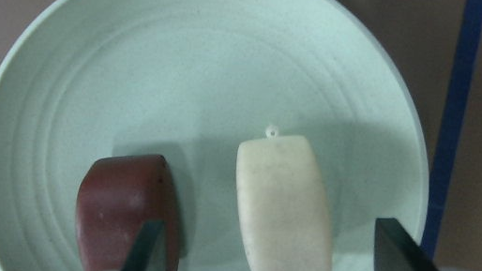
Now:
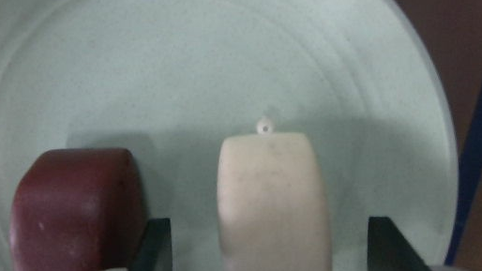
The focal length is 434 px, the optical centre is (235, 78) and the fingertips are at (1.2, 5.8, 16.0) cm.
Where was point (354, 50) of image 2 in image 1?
[340, 67]
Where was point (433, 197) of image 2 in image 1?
[411, 182]
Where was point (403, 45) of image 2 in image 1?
[377, 61]
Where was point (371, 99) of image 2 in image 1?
[357, 106]
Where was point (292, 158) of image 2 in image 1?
[295, 158]
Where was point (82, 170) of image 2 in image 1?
[127, 173]
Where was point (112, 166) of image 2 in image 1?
[151, 168]
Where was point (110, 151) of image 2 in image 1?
[148, 157]
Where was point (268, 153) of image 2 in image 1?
[275, 151]
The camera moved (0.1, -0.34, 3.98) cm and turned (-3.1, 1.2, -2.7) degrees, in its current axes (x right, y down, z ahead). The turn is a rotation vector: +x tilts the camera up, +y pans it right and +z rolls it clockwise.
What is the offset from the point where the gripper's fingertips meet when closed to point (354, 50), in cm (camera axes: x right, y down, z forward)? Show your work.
Same point in image 1: (340, 67)
Lens distortion: small
With the camera's turn undone = (340, 67) rotated by (3.1, -1.2, 2.7) degrees = (332, 48)
Shift in x = 332 - 354 = -22 px
Pixels from centre = 332 - 235 = 97 px
Depth = (focal length * move right - pixels from centre * move ahead) / shift = (434 * 0.1 - 97 * 3.98) / (-22) = (43.4 - 386.06) / (-22) = -342.66 / (-22) = 15.6 cm
Right of the camera = (x - centre x) * depth / focal length = (354 - 235) * 15.6 / 434 = 4.3 cm
Down from the camera = (y - centre y) * depth / focal length = (50 - 78) * 15.6 / 434 = -1.0 cm
Offset = (right, down, depth) - fingertips = (4.3, -1.0, 15.6) - (1.2, 5.8, 16.0) = (3.1, -6.8, -0.4) cm
Between the fingers? no
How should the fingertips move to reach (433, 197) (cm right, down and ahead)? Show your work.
Same point in image 1: (411, 182)
Lens distortion: small
With the camera's turn undone = (411, 182) rotated by (3.1, -1.2, 2.7) degrees = (394, 165)
Shift in x = 394 - 433 = -39 px
Pixels from centre = 394 - 235 = 159 px
Depth = (focal length * move right - pixels from centre * move ahead) / shift = (434 * 0.1 - 159 * 3.98) / (-39) = (43.4 - 632.82) / (-39) = -589.42 / (-39) = 15.1 cm
Right of the camera = (x - centre x) * depth / focal length = (433 - 235) * 15.1 / 434 = 6.9 cm
Down from the camera = (y - centre y) * depth / focal length = (197 - 78) * 15.1 / 434 = 4.1 cm
Offset = (right, down, depth) - fingertips = (6.9, 4.1, 15.1) - (1.2, 5.8, 16.0) = (5.7, -1.7, -0.9) cm
Between the fingers? no
